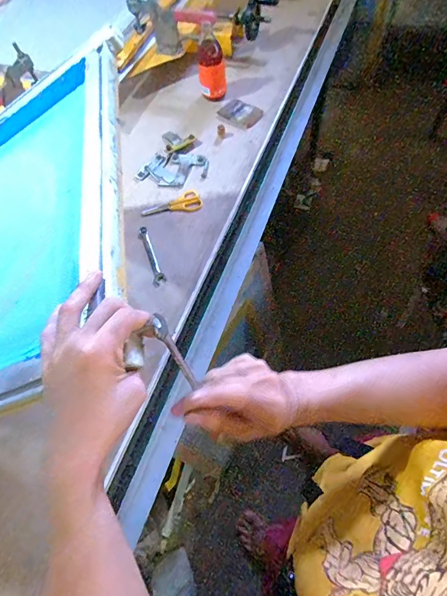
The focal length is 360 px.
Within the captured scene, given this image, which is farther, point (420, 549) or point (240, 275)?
point (240, 275)

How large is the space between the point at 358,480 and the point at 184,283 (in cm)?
42.9

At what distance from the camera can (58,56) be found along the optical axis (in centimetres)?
108.8

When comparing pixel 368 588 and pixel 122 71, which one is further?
pixel 122 71

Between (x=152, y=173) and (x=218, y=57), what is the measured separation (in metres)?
0.329

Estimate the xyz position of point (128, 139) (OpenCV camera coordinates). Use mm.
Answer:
(-228, -382, 871)

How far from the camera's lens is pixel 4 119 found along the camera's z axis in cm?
61.1

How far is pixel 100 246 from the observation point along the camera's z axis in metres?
0.364

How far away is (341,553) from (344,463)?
212mm

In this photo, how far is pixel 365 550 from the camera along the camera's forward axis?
0.359 meters

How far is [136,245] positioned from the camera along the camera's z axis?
74.8 centimetres

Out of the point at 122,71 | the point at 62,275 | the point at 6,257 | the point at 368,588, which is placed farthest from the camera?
the point at 122,71

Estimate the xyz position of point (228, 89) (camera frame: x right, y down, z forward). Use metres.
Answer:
(0.012, -0.544, 0.939)

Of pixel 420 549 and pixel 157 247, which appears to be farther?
pixel 157 247

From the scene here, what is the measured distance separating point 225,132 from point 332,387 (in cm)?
69.3

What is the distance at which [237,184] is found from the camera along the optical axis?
77.9 centimetres

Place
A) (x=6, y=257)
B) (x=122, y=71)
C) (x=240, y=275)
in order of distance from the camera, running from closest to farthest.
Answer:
(x=6, y=257), (x=240, y=275), (x=122, y=71)

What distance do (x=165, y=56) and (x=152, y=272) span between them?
2.099ft

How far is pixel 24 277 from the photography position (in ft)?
1.566

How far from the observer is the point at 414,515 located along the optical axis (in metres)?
0.346

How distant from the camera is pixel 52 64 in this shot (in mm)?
1085

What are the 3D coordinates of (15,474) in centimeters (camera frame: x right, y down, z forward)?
(-33.6, 28.4, 58.1)

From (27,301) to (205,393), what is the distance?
10.44 inches
